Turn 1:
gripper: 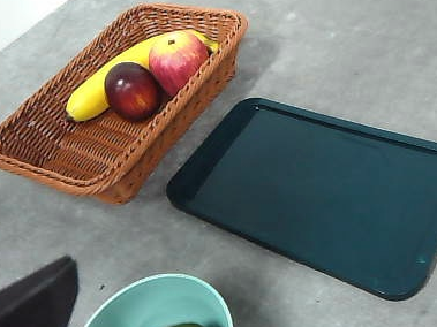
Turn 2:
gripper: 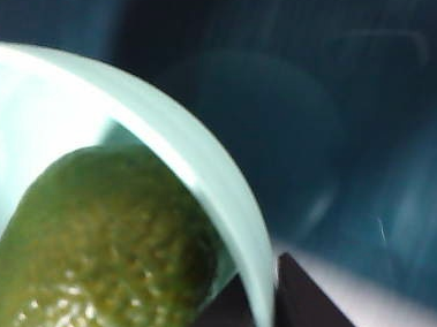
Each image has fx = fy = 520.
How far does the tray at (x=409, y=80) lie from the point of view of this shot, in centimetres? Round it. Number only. 18
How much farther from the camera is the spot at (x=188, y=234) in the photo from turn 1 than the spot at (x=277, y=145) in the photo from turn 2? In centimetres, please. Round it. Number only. 30
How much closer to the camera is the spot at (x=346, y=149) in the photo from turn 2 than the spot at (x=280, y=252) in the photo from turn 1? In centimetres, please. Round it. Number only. 26
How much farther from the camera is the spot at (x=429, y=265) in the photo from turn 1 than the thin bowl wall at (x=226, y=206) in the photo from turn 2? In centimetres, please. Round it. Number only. 31
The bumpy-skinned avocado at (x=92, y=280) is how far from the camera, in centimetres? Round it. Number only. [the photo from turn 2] 12
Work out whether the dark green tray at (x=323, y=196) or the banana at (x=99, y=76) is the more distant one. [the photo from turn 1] banana
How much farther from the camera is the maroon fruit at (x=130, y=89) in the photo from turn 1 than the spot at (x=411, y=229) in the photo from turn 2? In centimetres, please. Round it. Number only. 39
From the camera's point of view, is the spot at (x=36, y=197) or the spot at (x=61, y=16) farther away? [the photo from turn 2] spot at (x=61, y=16)
